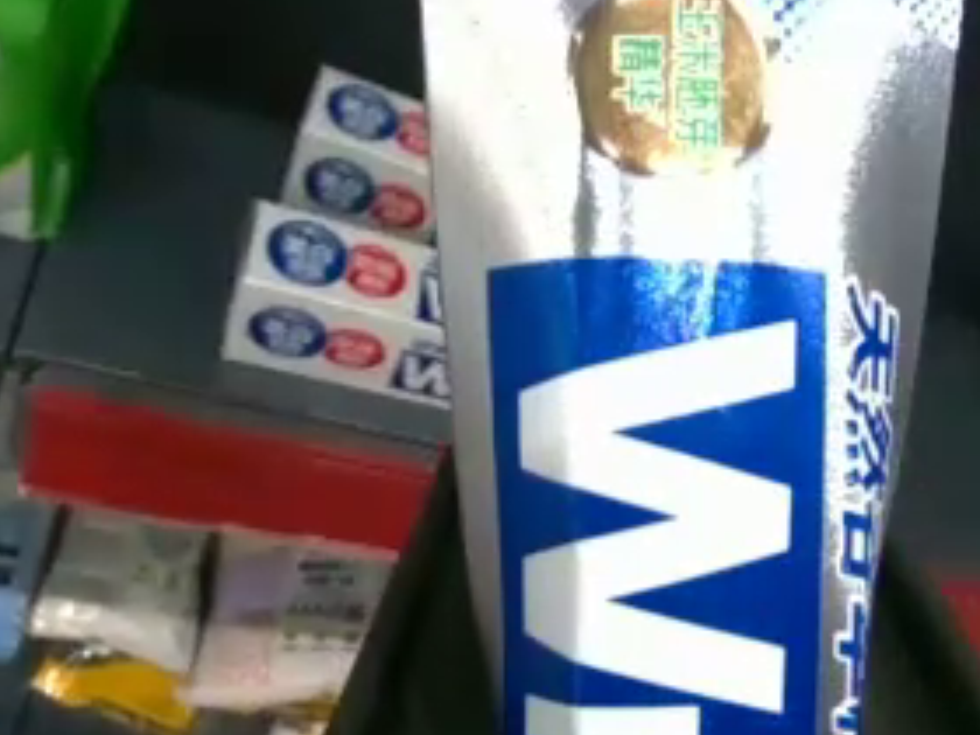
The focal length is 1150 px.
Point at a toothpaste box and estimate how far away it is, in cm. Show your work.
Location: (334, 299)
Edges: (332, 379), (367, 233)
Size in the image = sqrt((367 - 332)^2 + (379 - 233)^2) = 150 px
Real size: about 5.0 cm
Depth = focal length * real size / size in the image = 1150 * 5.0 / 150 = 38.3 cm
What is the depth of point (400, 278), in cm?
37.5
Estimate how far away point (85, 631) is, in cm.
71.8
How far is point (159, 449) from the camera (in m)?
0.375
